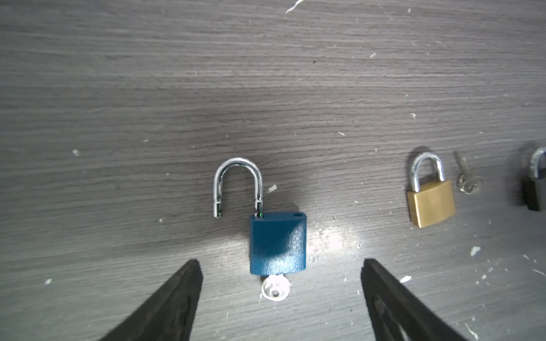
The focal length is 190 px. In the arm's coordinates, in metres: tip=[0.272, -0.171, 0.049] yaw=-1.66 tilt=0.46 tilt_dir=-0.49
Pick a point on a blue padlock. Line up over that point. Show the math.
Blue padlock: pixel (277, 229)
Where the gripper would land: (269, 247)
Error right in the image: about 0.005 m
Error up in the image: about 0.010 m
Image right, in the arm's axes = (cos(yaw), sin(yaw)) = (cos(-1.66), sin(-1.66)) = (-0.089, -0.996)
Image up, in the arm's axes = (-sin(yaw), cos(yaw)) = (0.996, -0.089)
Move = error right * image right + error up * image up = 0.005 * (-0.089, -0.996) + 0.010 * (0.996, -0.089) = (0.010, -0.006) m
New position = tip + move = (0.272, -0.171) + (0.010, -0.006) = (0.282, -0.177) m
Distance to move = sqrt(0.010^2 + (-0.006)^2) = 0.012 m
Lined up before the move (within 0.02 m)? 0.012 < 0.02, so yes
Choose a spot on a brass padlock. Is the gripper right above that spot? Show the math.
Brass padlock: pixel (431, 200)
Where the gripper would land: (269, 247)
Error right in the image: about 0.124 m
Error up in the image: about 0.021 m
Image right, in the arm's axes = (cos(yaw), sin(yaw)) = (cos(-1.66), sin(-1.66)) = (-0.089, -0.996)
Image up, in the arm's axes = (-sin(yaw), cos(yaw)) = (0.996, -0.089)
Move = error right * image right + error up * image up = 0.124 * (-0.089, -0.996) + 0.021 * (0.996, -0.089) = (0.010, -0.125) m
New position = tip + move = (0.272, -0.171) + (0.010, -0.125) = (0.282, -0.296) m
Distance to move = sqrt(0.010^2 + (-0.125)^2) = 0.125 m
Lined up (within 0.02 m)? 0.125 >= 0.02, so no
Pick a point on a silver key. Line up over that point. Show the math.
Silver key: pixel (469, 181)
Where the gripper would land: (269, 247)
Error right in the image: about 0.171 m
Error up in the image: about 0.032 m
Image right, in the arm's axes = (cos(yaw), sin(yaw)) = (cos(-1.66), sin(-1.66)) = (-0.089, -0.996)
Image up, in the arm's axes = (-sin(yaw), cos(yaw)) = (0.996, -0.089)
Move = error right * image right + error up * image up = 0.171 * (-0.089, -0.996) + 0.032 * (0.996, -0.089) = (0.017, -0.173) m
New position = tip + move = (0.272, -0.171) + (0.017, -0.173) = (0.289, -0.344) m
Distance to move = sqrt(0.017^2 + (-0.173)^2) = 0.174 m
Lined up before the move (within 0.02 m)? 0.174 >= 0.02, so no
